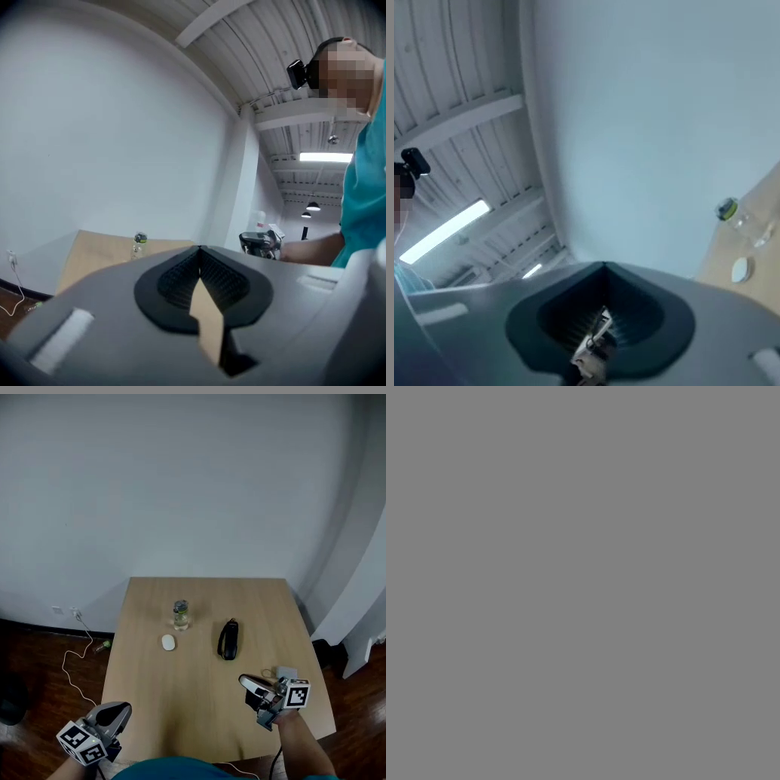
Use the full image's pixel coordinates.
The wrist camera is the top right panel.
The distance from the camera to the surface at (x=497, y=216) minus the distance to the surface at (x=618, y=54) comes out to 1595 mm.
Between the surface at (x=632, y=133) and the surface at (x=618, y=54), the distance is 410 mm.
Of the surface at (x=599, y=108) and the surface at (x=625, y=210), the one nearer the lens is the surface at (x=599, y=108).
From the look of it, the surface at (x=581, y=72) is 803 mm from the camera.
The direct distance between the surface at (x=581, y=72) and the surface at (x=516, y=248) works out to 3556 mm.
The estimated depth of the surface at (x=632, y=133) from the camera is 803 mm.
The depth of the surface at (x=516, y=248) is 3306 mm.
